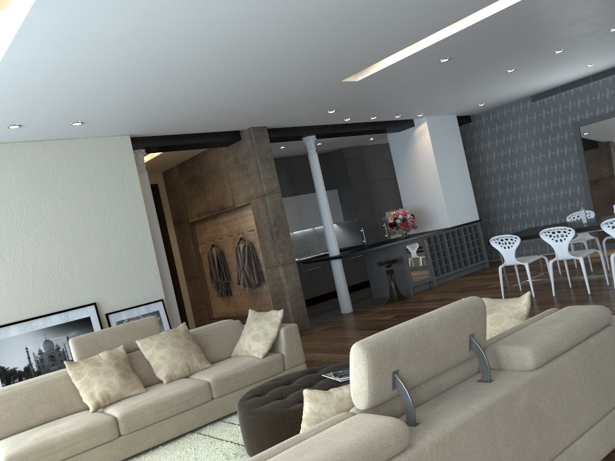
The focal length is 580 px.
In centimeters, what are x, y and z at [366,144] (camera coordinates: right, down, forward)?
(127, -187, 1259)

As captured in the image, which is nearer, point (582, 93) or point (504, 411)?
point (504, 411)

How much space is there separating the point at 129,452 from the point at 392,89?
545 centimetres

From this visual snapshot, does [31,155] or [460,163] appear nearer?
[31,155]

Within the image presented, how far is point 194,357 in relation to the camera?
514cm

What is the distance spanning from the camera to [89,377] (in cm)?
462

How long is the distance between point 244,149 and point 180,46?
385 centimetres

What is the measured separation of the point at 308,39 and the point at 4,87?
2461mm

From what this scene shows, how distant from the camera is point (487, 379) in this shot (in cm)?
251

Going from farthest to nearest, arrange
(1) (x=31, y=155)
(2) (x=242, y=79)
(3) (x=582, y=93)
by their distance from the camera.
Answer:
(3) (x=582, y=93) > (1) (x=31, y=155) > (2) (x=242, y=79)

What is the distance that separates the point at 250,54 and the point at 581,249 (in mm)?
8077

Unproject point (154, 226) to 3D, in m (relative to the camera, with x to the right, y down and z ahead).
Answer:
(-1.97, -0.05, 7.46)

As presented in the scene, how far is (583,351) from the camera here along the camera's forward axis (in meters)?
2.76

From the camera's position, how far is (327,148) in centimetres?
1198

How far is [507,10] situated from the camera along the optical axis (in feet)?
17.7

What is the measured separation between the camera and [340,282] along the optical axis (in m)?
9.31

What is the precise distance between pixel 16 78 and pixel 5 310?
2620 millimetres

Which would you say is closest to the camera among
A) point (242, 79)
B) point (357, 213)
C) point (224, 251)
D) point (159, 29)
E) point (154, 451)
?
point (159, 29)

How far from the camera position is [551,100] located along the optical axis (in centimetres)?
1062

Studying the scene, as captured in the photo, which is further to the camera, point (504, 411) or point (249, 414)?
point (249, 414)

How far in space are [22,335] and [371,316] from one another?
460 cm

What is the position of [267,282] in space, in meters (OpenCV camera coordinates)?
(-0.59, 0.77, 8.61)

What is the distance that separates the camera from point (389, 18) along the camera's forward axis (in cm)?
490
